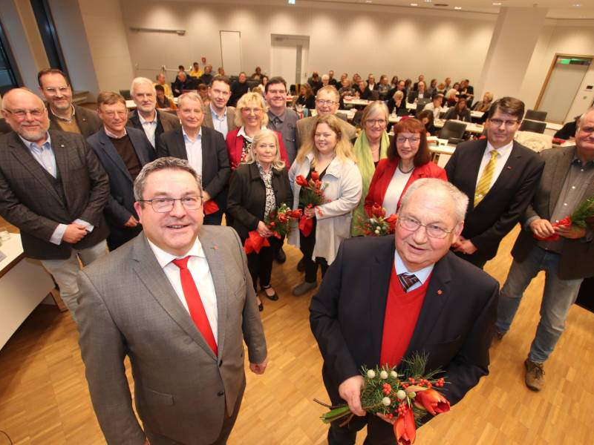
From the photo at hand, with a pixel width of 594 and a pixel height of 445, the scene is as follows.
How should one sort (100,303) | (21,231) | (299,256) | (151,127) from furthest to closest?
(299,256), (151,127), (21,231), (100,303)

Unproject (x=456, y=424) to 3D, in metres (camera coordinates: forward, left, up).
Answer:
(2.19, -1.20, -1.52)

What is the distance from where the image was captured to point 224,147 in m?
3.01

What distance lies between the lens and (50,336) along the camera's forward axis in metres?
2.88

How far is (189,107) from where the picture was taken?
2.75 m

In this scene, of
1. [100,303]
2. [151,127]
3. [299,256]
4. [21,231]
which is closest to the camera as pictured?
[100,303]

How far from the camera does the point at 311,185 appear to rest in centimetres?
267

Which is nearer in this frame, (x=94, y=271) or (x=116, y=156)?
(x=94, y=271)

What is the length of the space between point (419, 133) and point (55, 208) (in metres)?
2.79

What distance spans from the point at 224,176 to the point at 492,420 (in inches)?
121

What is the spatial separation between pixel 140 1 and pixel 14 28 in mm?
5958

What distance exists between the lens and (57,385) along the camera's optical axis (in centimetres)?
244

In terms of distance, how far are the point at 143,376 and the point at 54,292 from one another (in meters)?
2.70

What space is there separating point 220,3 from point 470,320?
15559 millimetres

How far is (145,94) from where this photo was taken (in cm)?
314

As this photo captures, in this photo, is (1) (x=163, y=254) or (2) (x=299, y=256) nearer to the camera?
(1) (x=163, y=254)

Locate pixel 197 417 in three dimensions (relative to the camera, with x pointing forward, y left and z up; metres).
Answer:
(1.35, 0.44, -0.88)

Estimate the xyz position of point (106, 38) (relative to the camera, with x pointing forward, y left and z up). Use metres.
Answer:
(11.55, 7.16, 6.94)

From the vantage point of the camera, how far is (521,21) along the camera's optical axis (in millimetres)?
9095

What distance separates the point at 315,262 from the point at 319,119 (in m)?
1.50

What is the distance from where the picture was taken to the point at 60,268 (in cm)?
249

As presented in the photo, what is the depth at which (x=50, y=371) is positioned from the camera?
8.37 feet
